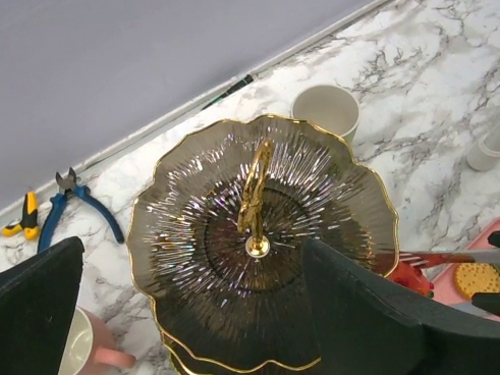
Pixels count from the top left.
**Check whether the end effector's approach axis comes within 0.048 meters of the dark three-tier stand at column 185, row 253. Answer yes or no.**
No

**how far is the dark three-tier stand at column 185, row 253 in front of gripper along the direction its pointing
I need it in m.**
Approximately 0.065 meters

